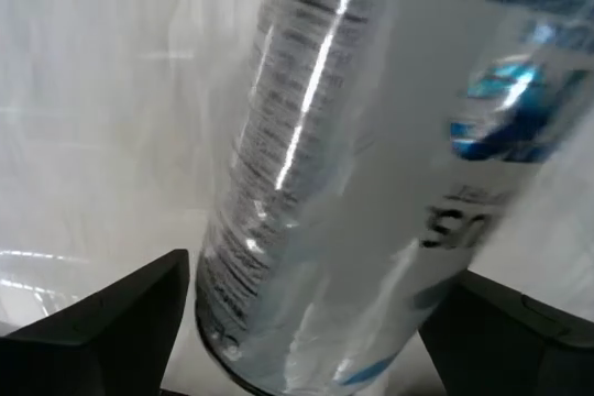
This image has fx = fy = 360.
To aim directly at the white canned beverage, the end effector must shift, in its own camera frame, up.
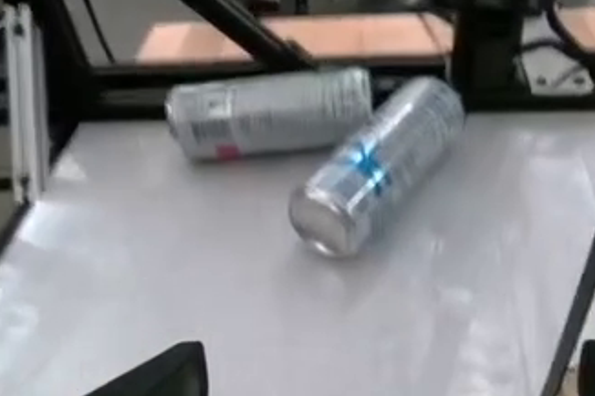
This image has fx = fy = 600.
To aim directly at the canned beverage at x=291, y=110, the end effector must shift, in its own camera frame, up.
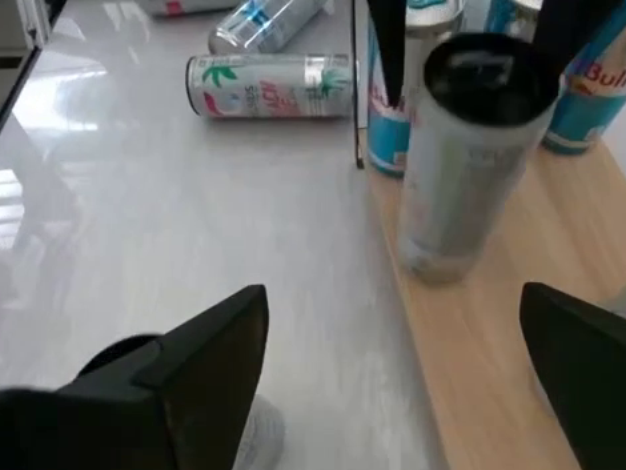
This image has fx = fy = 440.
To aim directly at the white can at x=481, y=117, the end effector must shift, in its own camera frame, up.
